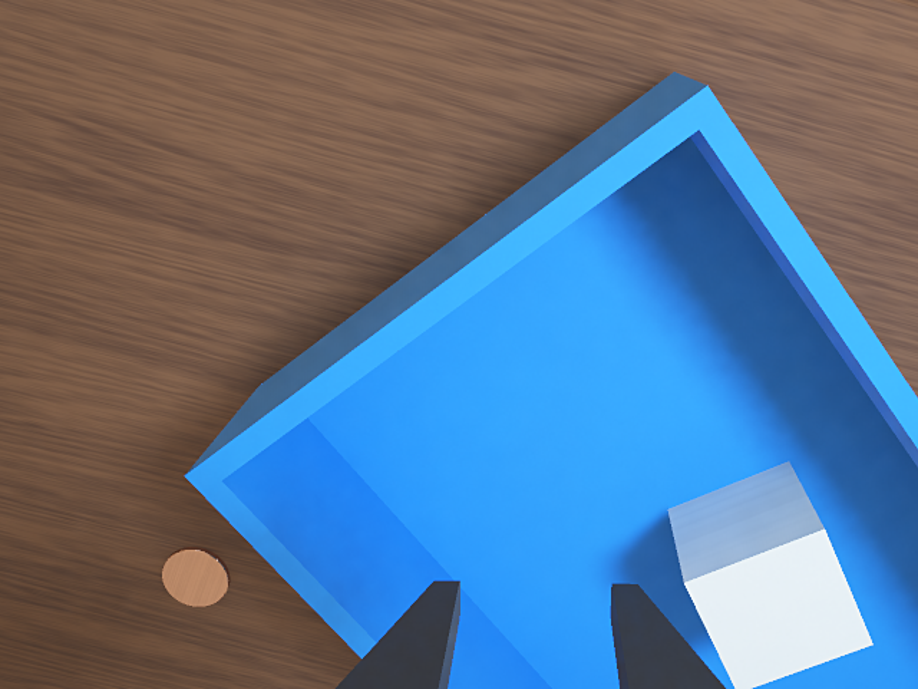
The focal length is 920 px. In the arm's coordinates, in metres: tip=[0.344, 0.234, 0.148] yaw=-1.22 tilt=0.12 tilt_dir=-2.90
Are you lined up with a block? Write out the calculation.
Block: pixel (766, 579)
Where the gripper would land: (547, 321)
Offset right in the image ≈ 0.059 m
Offset up in the image ≈ -0.057 m
Image right, in the arm's axes = (cos(yaw), sin(yaw)) = (cos(-1.22), sin(-1.22)) = (0.344, -0.939)
Image up, in the arm's axes = (-sin(yaw), cos(yaw)) = (0.939, 0.344)
Move = offset right × image right + offset up × image up = 0.059 × (0.344, -0.939) + (-0.057) × (0.939, 0.344) = (-0.033, -0.075) m
Goal = tip + move = (0.344, 0.234) + (-0.033, -0.075) = (0.311, 0.159) m
Distance to move = √((-0.033)² + (-0.075)²) = 0.082 m
Lined up (within 0.02 m)? 0.082 ≥ 0.02, so no
